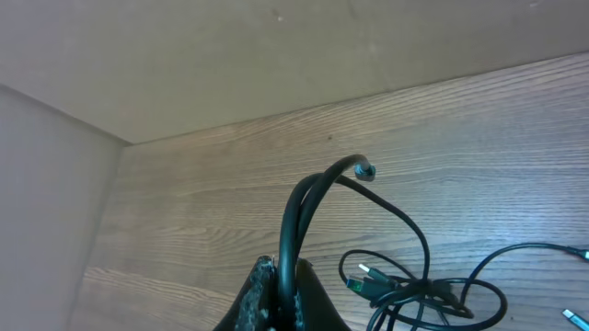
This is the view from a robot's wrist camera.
> What's the camera depth reading for the surface at 252,198? Round it.
about 62 centimetres
> Could you tell me how far apart the surface at 163,27 and the surface at 448,298 really are? Round it.
about 56 centimetres
> How far off is the surface at 173,122 from whoever took this picture? Round it.
about 78 centimetres
> Distance from camera: which is greater, the surface at 448,298 or the surface at 398,158?
the surface at 398,158
> I'm wondering how far the surface at 542,74 is from the surface at 173,122. Round it.
about 76 centimetres
> Check: the surface at 163,27 nearer than 30 centimetres to camera? Yes or no?
no
> What's the camera's distance to the surface at 527,70? Round it.
about 43 centimetres
